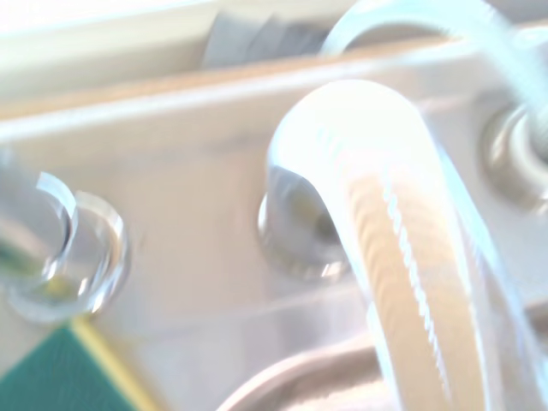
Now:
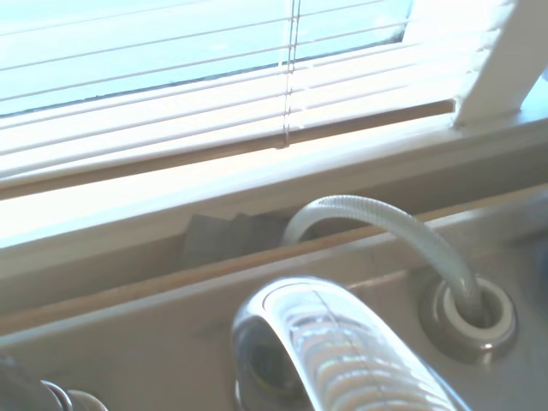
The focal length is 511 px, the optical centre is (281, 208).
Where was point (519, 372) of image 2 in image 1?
out of view
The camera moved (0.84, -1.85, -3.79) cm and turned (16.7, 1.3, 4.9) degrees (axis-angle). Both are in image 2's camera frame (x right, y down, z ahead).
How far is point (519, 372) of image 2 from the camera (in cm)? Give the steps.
Same point in image 1: out of view, so can't triangulate
Depth by eye ~ 26.4 cm
